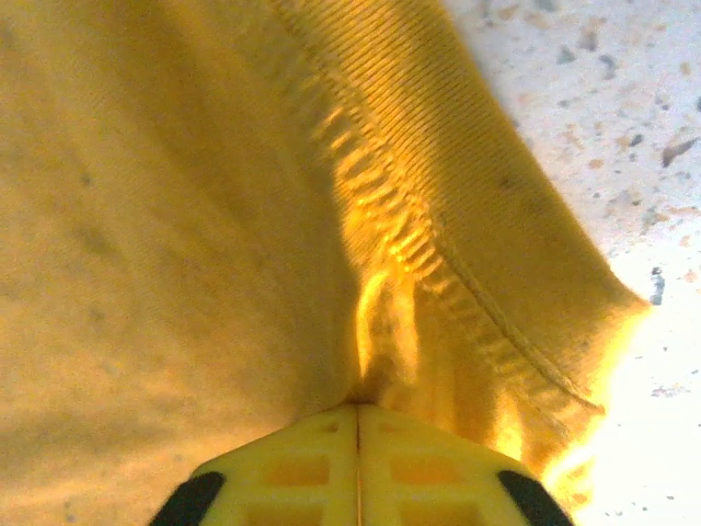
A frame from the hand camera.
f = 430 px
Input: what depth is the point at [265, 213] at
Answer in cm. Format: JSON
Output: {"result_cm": 8.2}
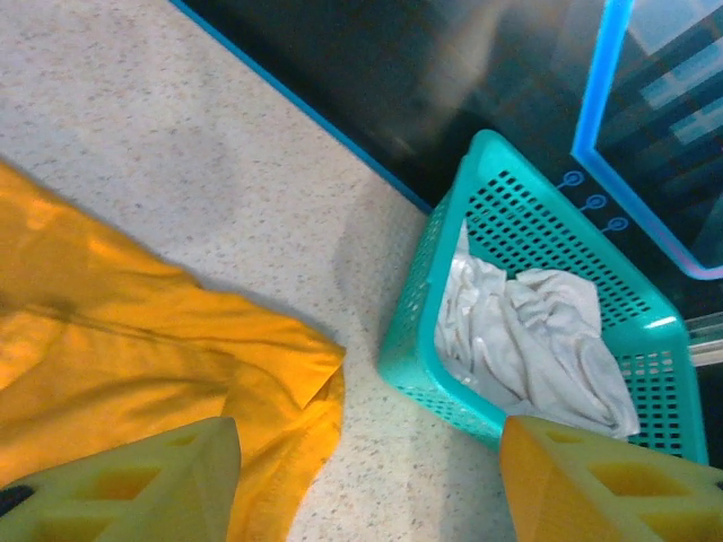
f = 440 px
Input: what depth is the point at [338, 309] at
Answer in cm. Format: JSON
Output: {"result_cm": 36.9}
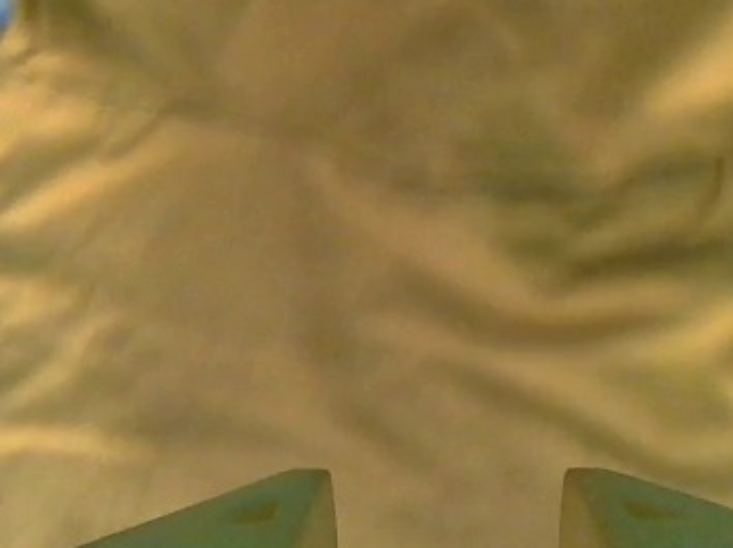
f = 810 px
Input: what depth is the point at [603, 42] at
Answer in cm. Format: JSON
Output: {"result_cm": 18.0}
